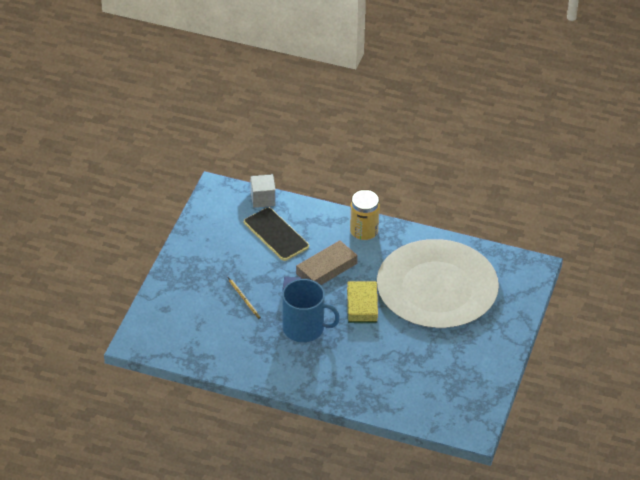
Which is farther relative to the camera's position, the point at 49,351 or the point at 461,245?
the point at 49,351

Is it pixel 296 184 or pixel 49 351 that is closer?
pixel 49 351

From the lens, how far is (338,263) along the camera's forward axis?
4.694 m

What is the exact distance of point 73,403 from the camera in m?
5.292

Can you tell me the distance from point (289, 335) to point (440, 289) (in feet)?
1.179

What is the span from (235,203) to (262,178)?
0.280 feet

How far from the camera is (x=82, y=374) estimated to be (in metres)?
5.358

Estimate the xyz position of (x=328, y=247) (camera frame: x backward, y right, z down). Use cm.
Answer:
(-472.8, 1.9, 1.7)

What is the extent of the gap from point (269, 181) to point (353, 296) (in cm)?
38.4

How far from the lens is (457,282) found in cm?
469.2

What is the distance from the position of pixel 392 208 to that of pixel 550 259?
3.586 feet

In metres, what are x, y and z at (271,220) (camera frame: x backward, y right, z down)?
(-4.814, -0.109, -0.044)

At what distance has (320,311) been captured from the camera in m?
4.526

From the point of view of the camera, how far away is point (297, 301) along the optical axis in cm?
460.0

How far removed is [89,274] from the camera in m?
5.602

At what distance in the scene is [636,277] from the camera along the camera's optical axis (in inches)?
221.15

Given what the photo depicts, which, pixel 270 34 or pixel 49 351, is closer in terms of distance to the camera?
pixel 49 351
